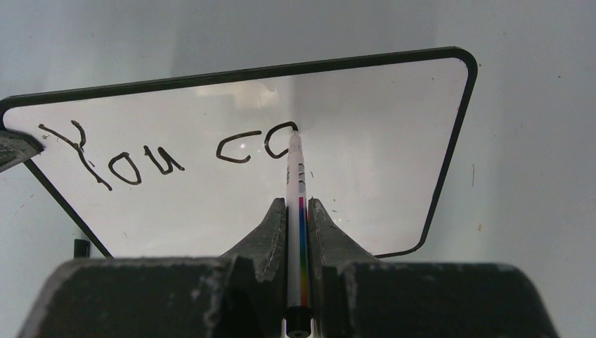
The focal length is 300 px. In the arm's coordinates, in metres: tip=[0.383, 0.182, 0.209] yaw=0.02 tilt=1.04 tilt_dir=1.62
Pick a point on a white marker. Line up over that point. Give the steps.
White marker: pixel (295, 172)
Spot straight below the gripper: (306, 211)
Offset right in the picture ≈ -0.003 m
Offset up in the picture ≈ 0.016 m
Picture right, in the arm's axes = (cos(yaw), sin(yaw)) = (cos(0.02), sin(0.02)) = (1.000, 0.020)
Picture up, in the arm's axes = (-sin(yaw), cos(yaw)) = (-0.020, 1.000)
Move = offset right · picture right + offset up · picture up = -0.003 · (1.000, 0.020) + 0.016 · (-0.020, 1.000) = (-0.003, 0.016) m
New position = tip + move = (0.383, 0.182) + (-0.003, 0.016) = (0.380, 0.198) m
Length of the move = √((-0.003)² + 0.016²) = 0.016 m
Lined up to begin with (within 0.02 m)? 0.016 < 0.02, so yes
